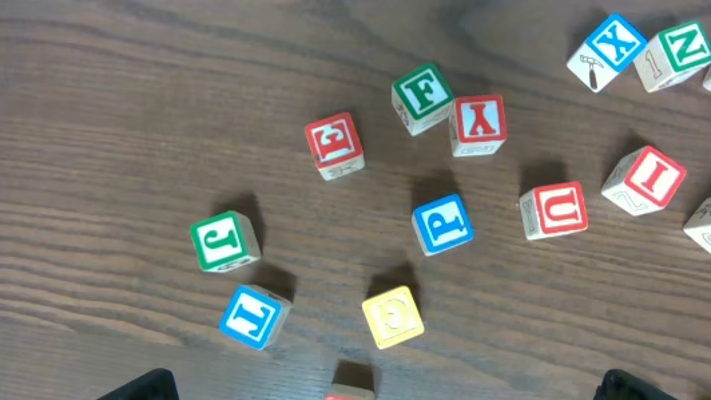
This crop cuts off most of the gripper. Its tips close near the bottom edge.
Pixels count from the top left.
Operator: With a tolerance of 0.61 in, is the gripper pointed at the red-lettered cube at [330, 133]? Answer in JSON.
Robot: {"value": false}
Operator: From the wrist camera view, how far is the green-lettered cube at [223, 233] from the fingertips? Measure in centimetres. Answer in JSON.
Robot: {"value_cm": 20.0}
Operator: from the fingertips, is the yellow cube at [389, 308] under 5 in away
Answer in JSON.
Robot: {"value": false}
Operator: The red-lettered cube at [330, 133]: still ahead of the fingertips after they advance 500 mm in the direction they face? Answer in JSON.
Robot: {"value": false}
